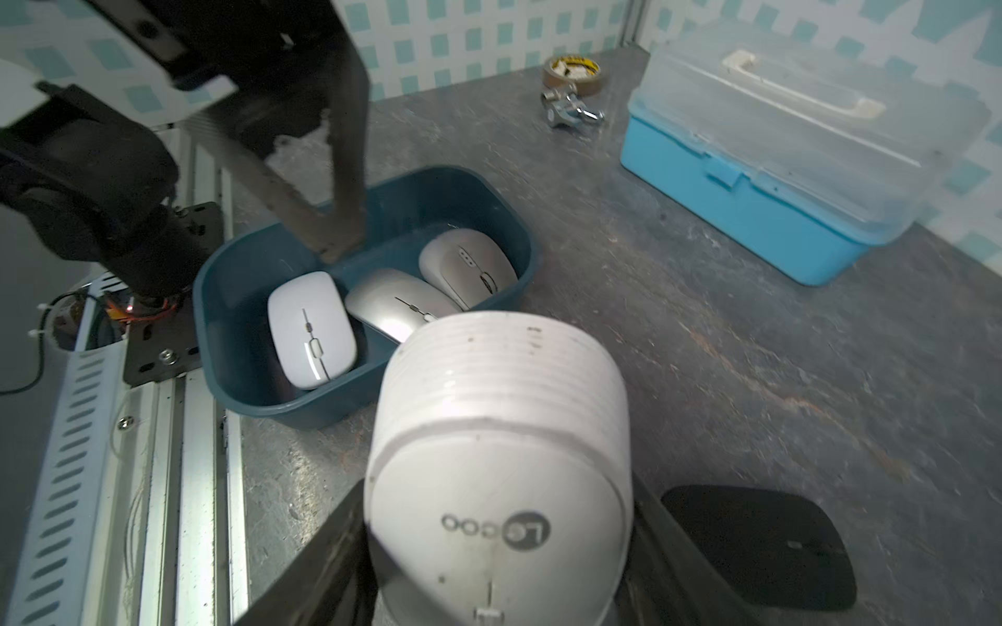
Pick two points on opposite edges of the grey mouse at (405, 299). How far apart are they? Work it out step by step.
True span ≈ 5.3 cm
Edges: (386, 334), (418, 278)
Span in the image = √((418 - 386)² + (334 - 278)²) = 64 px
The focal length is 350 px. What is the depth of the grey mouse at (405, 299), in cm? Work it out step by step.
Depth = focal length · true span / span in the image = 350 · 5.3 / 64 = 29.0 cm
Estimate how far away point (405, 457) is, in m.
0.06
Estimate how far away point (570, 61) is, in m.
0.58
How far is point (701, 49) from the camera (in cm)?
34.5
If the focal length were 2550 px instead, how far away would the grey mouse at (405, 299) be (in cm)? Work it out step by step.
Depth = focal length · true span / span in the image = 2550 · 5.3 / 64 = 211.2 cm
